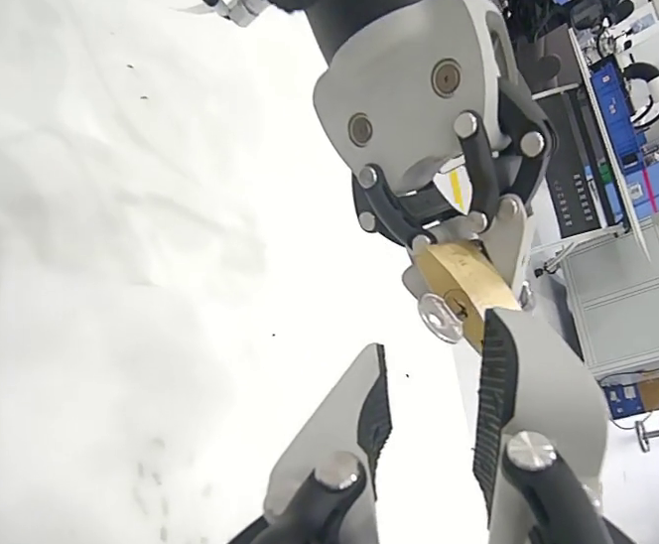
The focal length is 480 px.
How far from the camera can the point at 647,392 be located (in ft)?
9.873

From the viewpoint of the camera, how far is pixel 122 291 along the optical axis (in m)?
0.302

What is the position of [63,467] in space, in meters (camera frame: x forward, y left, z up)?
(0.241, 0.133, -0.097)

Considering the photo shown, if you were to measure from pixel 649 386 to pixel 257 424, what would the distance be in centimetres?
366.2

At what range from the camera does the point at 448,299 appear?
0.176 m

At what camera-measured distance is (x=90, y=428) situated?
257mm

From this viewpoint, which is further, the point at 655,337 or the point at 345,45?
the point at 655,337

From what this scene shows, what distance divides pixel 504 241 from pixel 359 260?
0.290 metres

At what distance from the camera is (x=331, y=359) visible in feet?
1.285

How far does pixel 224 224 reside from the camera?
0.374m

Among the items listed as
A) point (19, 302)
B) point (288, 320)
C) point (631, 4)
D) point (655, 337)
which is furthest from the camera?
point (631, 4)

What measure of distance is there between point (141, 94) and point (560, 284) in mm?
3445

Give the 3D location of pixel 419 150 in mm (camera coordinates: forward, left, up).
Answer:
(186, -35, 46)

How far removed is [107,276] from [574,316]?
318.5cm

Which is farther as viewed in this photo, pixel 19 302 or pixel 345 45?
pixel 19 302

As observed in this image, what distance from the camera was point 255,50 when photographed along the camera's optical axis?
48.2 centimetres

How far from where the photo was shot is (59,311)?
0.899ft

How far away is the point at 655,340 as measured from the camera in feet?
8.254

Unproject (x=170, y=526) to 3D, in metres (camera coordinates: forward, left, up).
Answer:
(0.257, 0.089, -0.141)

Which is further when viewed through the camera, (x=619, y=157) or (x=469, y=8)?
(x=619, y=157)

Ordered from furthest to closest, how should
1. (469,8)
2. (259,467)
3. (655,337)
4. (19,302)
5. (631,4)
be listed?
(631,4), (655,337), (259,467), (19,302), (469,8)

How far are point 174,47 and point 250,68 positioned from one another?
74 millimetres

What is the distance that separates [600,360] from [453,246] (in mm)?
3121
